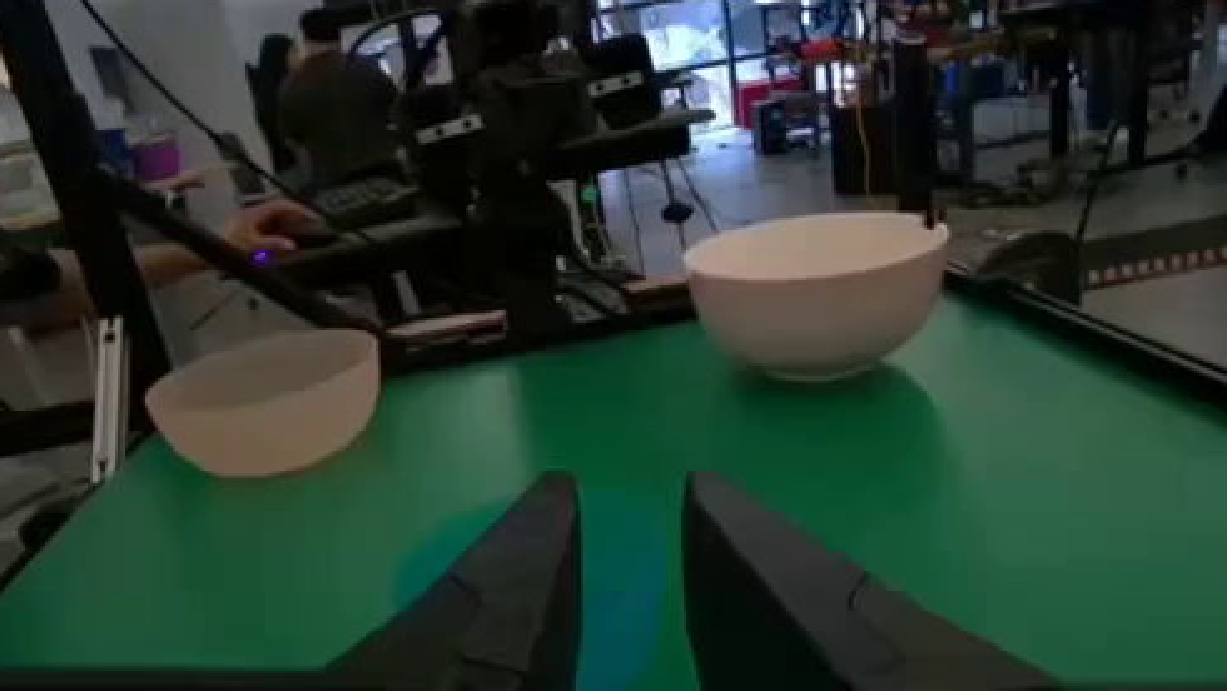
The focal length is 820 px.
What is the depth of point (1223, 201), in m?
3.35
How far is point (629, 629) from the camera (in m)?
0.35
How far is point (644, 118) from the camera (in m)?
0.60
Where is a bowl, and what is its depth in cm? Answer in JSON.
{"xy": [815, 286], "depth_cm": 50.5}
